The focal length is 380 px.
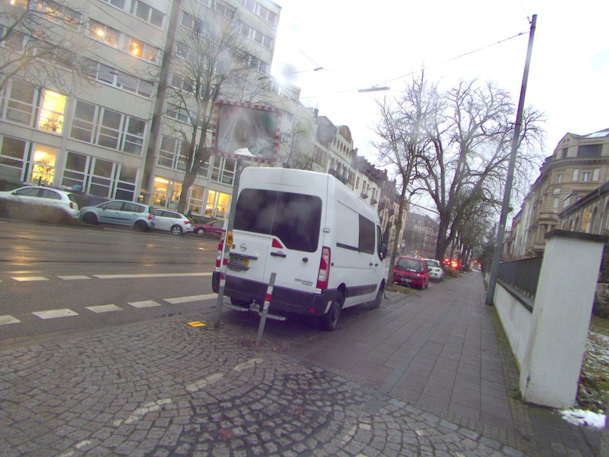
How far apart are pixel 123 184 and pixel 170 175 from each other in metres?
6.31

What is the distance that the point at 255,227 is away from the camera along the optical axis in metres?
5.81

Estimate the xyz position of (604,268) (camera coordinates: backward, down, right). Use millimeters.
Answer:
(-3928, 407, 3193)

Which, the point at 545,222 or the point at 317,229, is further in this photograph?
the point at 545,222

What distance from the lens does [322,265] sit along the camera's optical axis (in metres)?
5.61

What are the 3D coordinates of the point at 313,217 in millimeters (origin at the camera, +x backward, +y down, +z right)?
(-5640, -154, 143)

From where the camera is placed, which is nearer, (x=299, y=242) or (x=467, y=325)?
(x=299, y=242)

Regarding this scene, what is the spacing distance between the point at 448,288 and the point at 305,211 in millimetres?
17221

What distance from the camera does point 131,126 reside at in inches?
1353

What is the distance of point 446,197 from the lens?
31.4m

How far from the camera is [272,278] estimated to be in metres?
5.85

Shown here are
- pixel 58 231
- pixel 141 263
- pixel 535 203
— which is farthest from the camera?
pixel 535 203

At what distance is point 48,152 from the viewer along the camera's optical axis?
2890 centimetres

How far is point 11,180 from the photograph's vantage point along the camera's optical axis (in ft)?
85.4

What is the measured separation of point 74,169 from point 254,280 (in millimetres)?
32468

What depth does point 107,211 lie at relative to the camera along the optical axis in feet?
68.3

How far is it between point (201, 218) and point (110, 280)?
105 ft

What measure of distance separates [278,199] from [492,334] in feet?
19.4

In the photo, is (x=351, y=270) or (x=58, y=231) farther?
(x=58, y=231)

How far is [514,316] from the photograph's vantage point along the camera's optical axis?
24.5ft

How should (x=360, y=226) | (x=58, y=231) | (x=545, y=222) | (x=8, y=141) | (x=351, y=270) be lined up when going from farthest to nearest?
(x=545, y=222)
(x=8, y=141)
(x=58, y=231)
(x=360, y=226)
(x=351, y=270)

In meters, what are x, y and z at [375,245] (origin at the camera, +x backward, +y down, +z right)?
(-8.29, 0.35, 1.57)

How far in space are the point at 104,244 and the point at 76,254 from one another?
10.2 ft
